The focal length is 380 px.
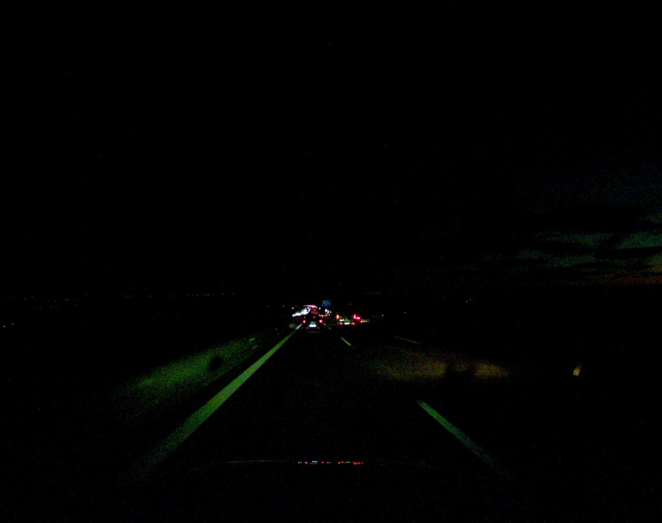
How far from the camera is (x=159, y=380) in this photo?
589cm

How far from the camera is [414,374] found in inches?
365

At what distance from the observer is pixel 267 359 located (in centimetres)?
1254

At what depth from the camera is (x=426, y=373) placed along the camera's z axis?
31.0ft

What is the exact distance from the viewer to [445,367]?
1052 centimetres

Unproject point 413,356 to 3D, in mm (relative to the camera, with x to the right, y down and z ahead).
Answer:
(2843, 3231, 13059)

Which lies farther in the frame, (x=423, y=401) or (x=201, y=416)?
(x=423, y=401)

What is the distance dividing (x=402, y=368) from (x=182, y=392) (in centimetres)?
595

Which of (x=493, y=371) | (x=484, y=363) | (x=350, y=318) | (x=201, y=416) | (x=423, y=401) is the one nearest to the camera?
(x=201, y=416)

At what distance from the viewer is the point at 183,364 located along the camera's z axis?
7073 mm

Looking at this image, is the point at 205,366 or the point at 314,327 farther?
the point at 314,327

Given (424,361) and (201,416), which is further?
(424,361)

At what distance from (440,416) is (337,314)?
3393 centimetres

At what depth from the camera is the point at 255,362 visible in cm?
1177

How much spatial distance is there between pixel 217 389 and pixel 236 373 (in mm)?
1954

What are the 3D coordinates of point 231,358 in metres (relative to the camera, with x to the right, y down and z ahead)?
(-2.95, 2.82, 10.93)

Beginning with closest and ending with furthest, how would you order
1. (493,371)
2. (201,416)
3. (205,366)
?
(201,416) → (205,366) → (493,371)

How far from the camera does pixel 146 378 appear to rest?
215 inches

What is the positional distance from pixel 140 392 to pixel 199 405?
1.23 metres

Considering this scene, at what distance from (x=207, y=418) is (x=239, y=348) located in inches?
293

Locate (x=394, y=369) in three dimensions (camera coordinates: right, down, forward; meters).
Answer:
(1.68, 2.82, 9.93)

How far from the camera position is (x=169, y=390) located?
6.10m

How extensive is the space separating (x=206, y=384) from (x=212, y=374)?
677mm
